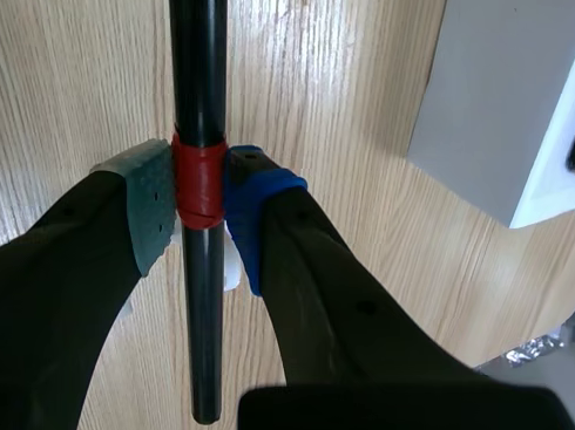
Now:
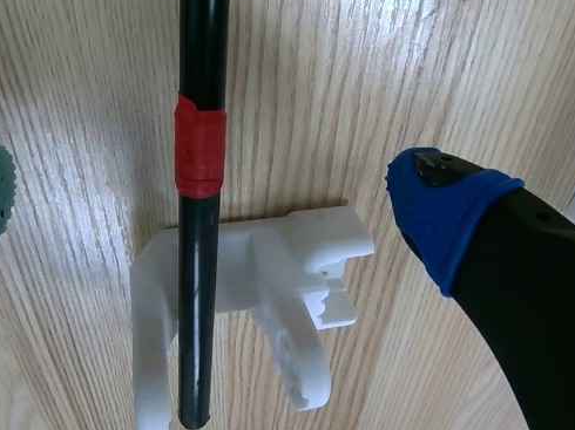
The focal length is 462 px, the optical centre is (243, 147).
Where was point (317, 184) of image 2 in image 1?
hidden
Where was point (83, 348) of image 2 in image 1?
hidden
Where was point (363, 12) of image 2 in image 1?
[239, 14]
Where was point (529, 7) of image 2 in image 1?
[349, 8]
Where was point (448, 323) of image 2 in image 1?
hidden
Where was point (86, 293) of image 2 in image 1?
hidden
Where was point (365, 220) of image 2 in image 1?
hidden
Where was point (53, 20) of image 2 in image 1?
[27, 26]
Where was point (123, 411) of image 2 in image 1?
hidden
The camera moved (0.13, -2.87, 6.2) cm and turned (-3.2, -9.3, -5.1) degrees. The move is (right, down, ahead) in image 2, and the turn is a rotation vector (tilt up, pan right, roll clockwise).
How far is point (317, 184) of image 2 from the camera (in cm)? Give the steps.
Match in image 1: hidden, so can't triangulate
Depth ≈ 16.8 cm
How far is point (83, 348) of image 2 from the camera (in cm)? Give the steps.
Match in image 1: hidden, so can't triangulate
Depth ≈ 19.3 cm
